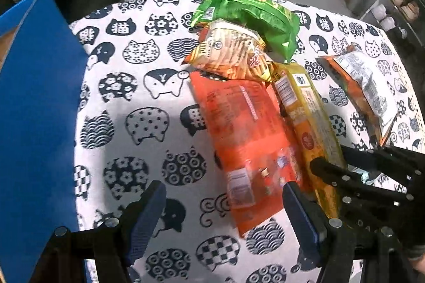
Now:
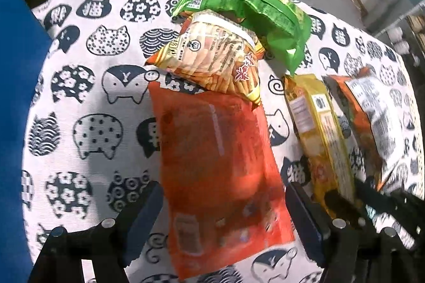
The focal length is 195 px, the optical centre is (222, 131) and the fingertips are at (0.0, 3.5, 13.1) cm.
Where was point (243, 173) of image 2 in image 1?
[272, 133]
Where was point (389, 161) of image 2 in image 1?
[384, 117]
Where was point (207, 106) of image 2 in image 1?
[238, 87]
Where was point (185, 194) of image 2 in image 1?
[234, 154]
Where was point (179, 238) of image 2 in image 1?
[234, 194]
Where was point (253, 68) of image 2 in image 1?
[261, 56]
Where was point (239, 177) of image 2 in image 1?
[270, 136]
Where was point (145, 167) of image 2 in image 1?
[191, 144]
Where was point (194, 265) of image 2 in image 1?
[249, 216]
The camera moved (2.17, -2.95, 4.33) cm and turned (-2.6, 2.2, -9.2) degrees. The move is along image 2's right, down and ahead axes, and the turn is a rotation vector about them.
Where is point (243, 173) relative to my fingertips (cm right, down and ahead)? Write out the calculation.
In image 1: (272, 133)
Lens distortion: small
Corrected for the turn = (272, 133) rotated by (2.6, -2.2, 9.2) degrees = (264, 132)
Disparity in y = 132 - 173 = -41 px
Pixels from centre = 132 - 131 = 1 px
Depth = (focal length · move down - pixels from centre · move ahead) / disparity = (195 · (-2.95) - 1 · 4.33) / (-41) = (-575.25 - 4.33) / (-41) = -579.58 / (-41) = 14.1 cm
Right of the camera = (x - centre x) · depth / focal length = (243 - 222) · 14.1 / 195 = 1.5 cm
Down from the camera = (y - centre y) · depth / focal length = (173 - 131) · 14.1 / 195 = 3.0 cm
Offset = (right, down, depth) - fingertips = (1.5, 3.0, 14.1) - (0.0, 3.5, 13.1) = (1.5, -0.5, 1.0) cm
Would the fingertips close on that exact spot? maybe
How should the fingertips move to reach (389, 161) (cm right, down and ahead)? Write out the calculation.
In image 1: (384, 117)
Lens distortion: too large to triangulate
Estimated depth ≈ 17.0 cm
Right of the camera ≈ 20.1 cm
Down from the camera ≈ 3.6 cm
Offset = (right, down, depth) - fingertips = (20.1, 3.6, 17.0) - (0.0, 3.5, 13.1) = (20.1, 0.1, 3.9) cm
Would the fingertips close on that exact spot? no
